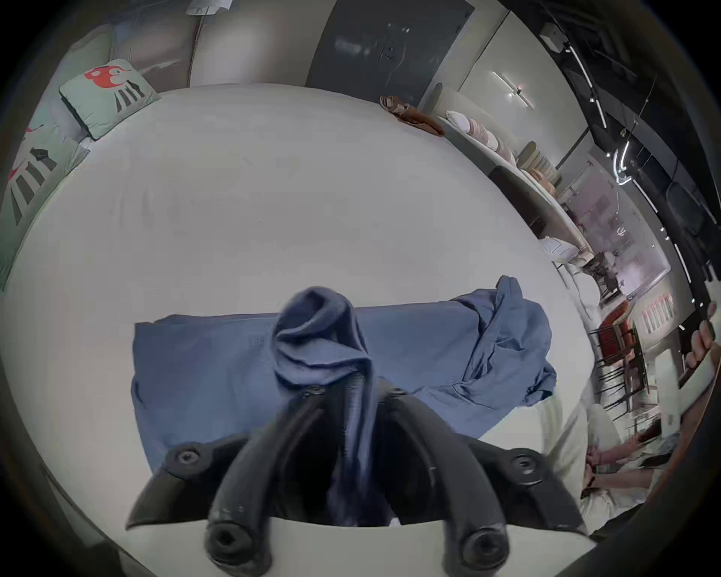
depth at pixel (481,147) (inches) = 63.0
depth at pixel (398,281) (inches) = 8.4
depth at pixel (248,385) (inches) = 4.3
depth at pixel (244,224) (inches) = 7.5
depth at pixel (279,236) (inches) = 7.7
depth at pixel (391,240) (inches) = 9.8
